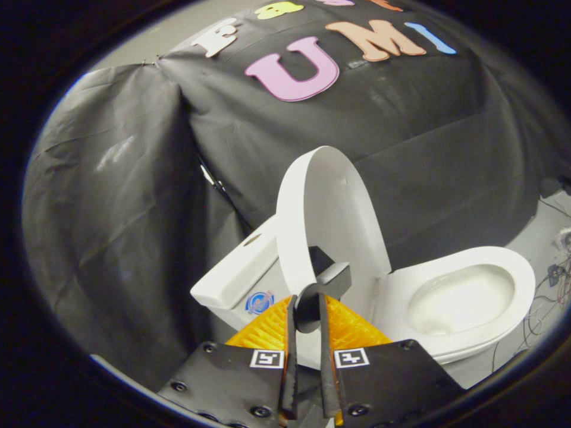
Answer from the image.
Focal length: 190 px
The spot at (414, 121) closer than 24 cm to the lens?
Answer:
no
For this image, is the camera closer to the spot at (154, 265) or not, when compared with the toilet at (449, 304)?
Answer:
no
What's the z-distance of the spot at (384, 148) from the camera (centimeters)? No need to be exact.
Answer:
54
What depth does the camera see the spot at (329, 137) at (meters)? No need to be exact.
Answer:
0.56
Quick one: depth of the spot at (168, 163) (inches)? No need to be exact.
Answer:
19
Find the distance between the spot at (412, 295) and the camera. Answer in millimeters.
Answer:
302
